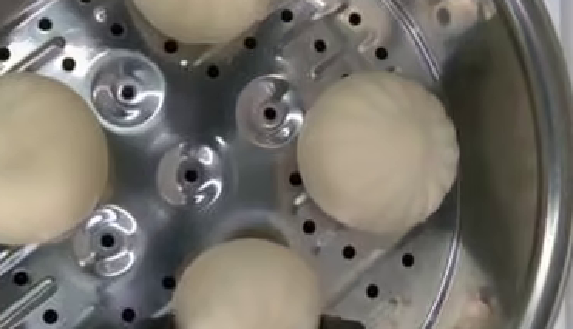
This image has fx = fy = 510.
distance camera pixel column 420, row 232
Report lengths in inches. Depth: 10.4 in.
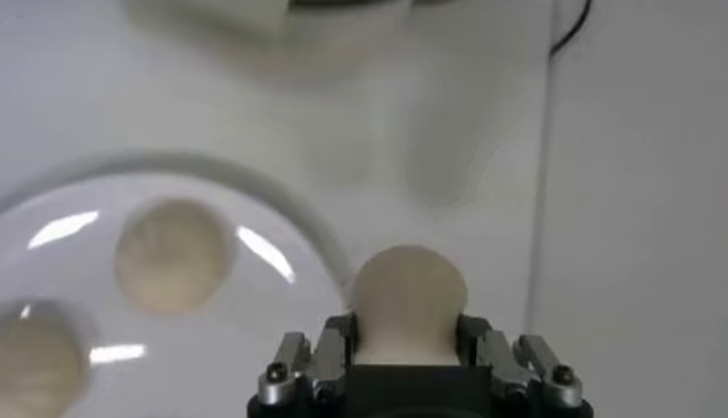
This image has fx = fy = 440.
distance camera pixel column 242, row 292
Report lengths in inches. Depth: 14.4 in.
